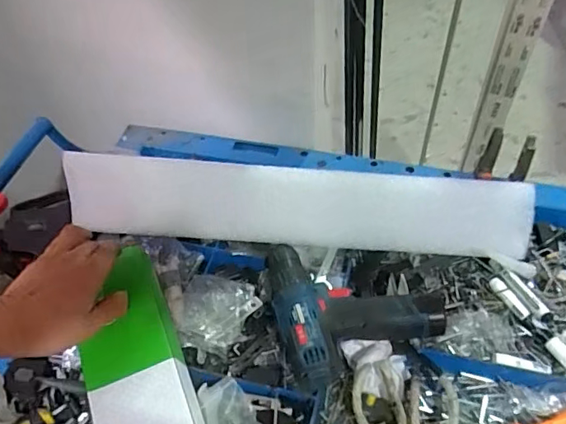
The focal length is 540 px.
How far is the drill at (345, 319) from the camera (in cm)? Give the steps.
Endpoints: (273, 317), (446, 318)
True size ≈ 20.0 cm
Apparent size = √((446 − 273)² + (318 − 317)²) = 173 px
Distance from the camera = focal length × true size ÷ apparent size = 540 × 20.0 ÷ 173 = 62.4 cm
